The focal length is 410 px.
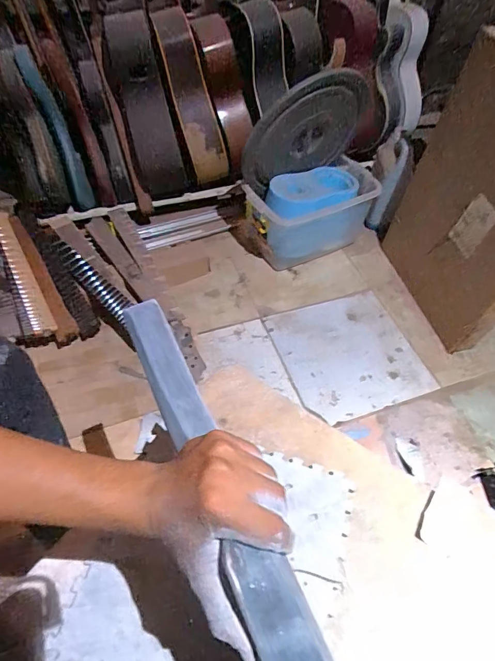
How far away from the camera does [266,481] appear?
0.971 ft

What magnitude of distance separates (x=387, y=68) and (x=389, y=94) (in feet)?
0.308

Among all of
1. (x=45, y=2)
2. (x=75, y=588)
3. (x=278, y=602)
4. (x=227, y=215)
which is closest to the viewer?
(x=278, y=602)

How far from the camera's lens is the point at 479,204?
103.9 cm

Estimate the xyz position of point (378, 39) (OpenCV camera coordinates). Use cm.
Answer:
(43.4, -96.4, 134.7)

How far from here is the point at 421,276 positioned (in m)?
1.324

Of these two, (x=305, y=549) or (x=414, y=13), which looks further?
(x=414, y=13)

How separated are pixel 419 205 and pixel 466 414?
2.159 feet

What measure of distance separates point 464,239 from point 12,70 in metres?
1.357

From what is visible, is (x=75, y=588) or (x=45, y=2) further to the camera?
(x=45, y=2)

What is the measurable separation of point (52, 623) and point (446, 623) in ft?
2.606

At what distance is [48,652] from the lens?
1.495 feet

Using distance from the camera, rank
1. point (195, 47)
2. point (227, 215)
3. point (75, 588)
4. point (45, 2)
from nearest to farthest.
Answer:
point (75, 588)
point (45, 2)
point (195, 47)
point (227, 215)

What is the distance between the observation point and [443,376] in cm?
118.2

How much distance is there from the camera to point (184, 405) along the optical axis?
1.334 ft

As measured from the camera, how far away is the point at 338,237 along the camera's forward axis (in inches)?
56.03

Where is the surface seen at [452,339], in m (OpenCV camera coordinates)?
(0.612, 0.025, 1.216)

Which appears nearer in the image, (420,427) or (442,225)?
(420,427)

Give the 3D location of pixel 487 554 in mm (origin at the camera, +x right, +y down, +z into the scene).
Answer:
(536, 500, 909)

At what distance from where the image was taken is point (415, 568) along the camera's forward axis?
902 millimetres

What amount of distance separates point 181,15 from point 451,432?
1.343m

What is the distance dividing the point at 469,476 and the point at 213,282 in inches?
35.97

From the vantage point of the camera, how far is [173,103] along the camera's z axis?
1.230 m
